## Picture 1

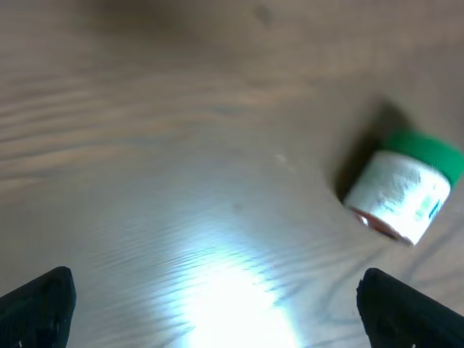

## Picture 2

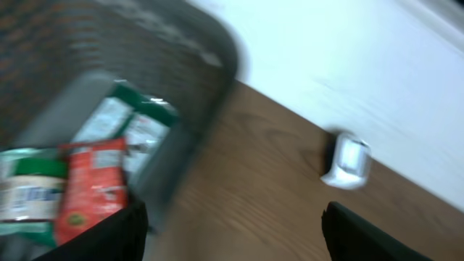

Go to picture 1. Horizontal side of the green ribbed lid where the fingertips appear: left
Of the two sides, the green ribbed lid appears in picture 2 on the left.
